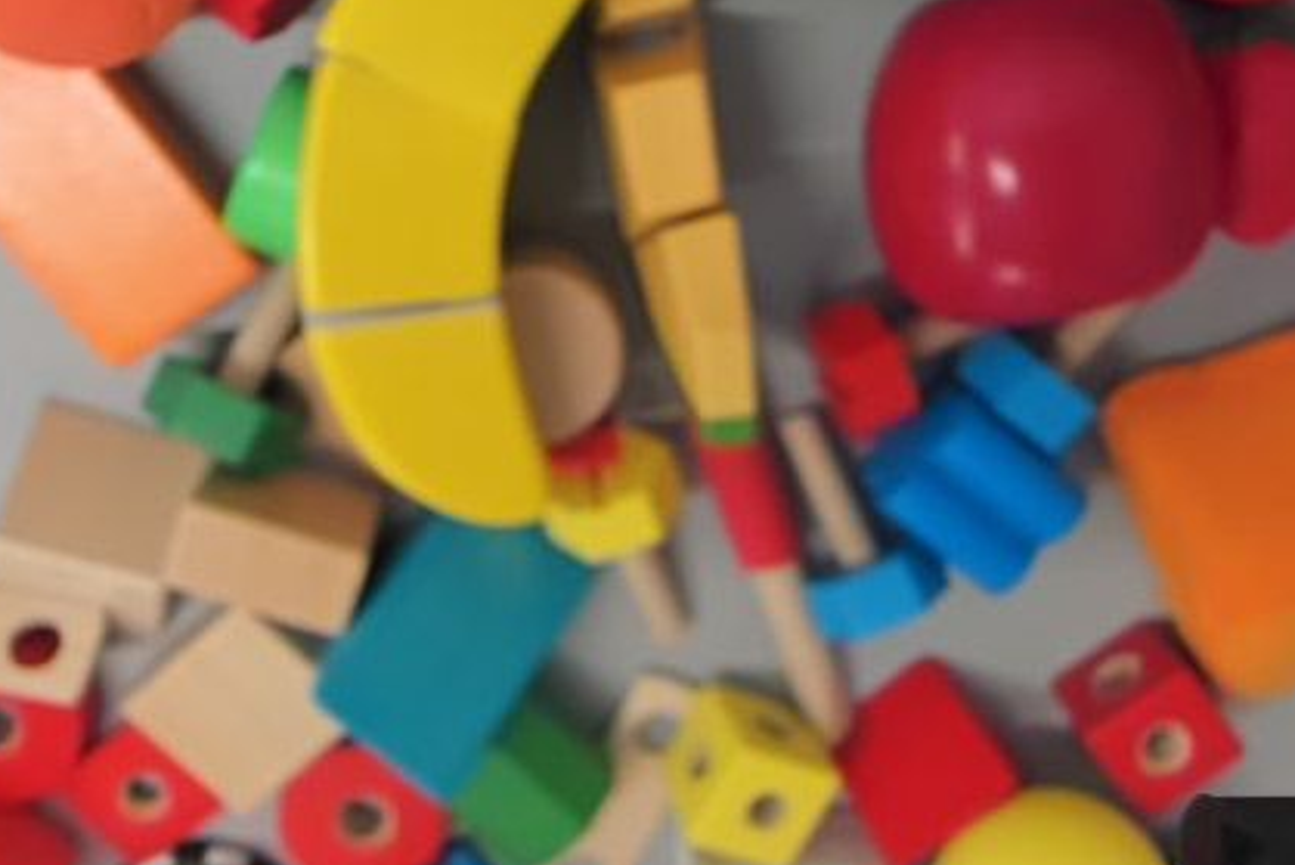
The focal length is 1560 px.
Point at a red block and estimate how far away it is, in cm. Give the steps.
Position in the image: (921, 758)
Endpoints: (869, 697), (961, 829)
Apparent span = sqrt((961 - 869)^2 + (829 - 697)^2) = 161 px
Actual span: about 4.3 cm
Depth = focal length * actual span / apparent span = 1560 * 4.3 / 161 = 41.7 cm
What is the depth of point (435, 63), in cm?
31.0
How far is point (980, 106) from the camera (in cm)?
32.3
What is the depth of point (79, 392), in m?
0.401
